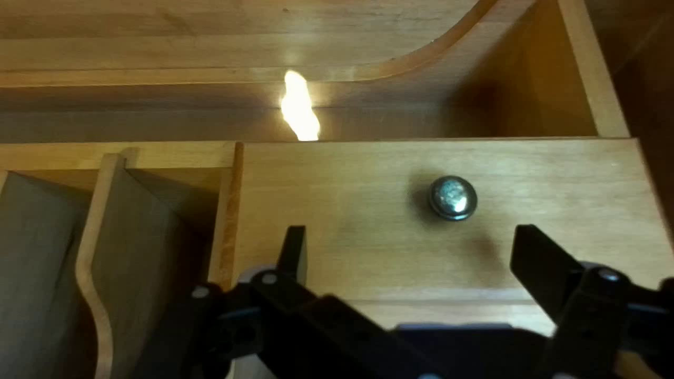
(1) How wide do my fingers need to spread to hold the knob at 453,196? A rough figure will do. Write numbers in words.
Solution: Two centimetres
(2) Between the knob at 453,196 and the drawer at 155,216, which is at greater depth?
Solution: The drawer
